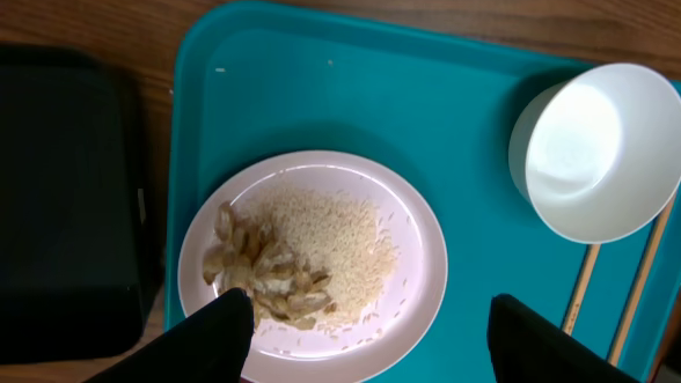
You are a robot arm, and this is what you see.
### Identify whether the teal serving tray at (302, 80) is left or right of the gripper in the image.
left

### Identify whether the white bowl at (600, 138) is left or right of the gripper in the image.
right

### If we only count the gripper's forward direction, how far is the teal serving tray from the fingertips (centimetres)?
18

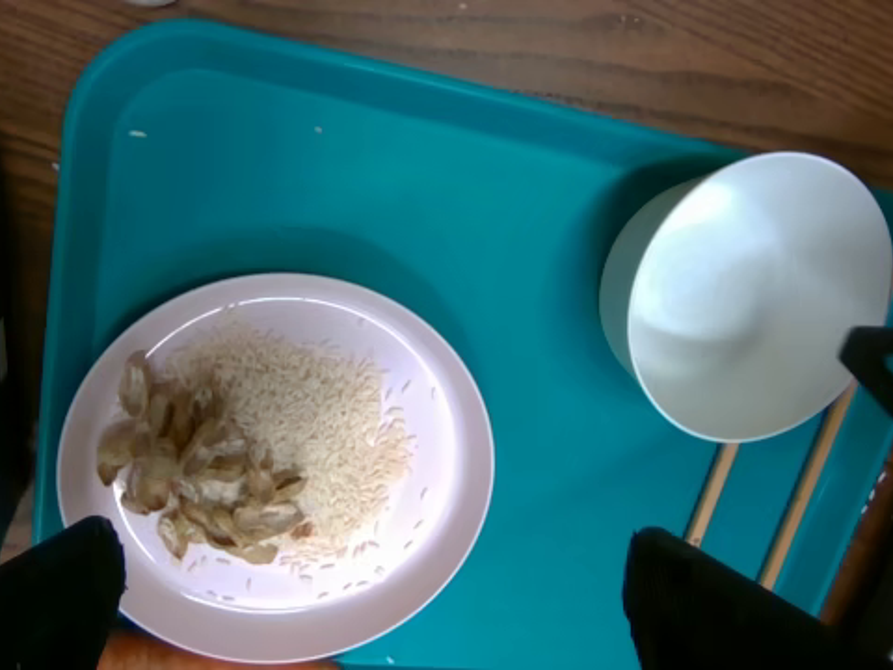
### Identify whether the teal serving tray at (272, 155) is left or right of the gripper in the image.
left

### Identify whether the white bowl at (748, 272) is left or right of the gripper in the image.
right

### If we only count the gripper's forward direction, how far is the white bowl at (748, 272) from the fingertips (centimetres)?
20

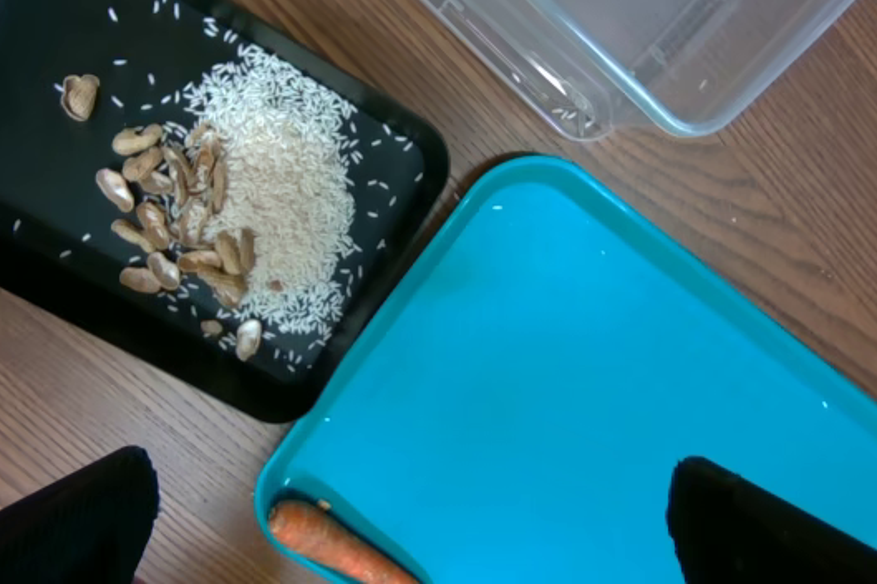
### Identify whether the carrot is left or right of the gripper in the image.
left

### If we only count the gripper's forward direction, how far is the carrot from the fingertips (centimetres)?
16

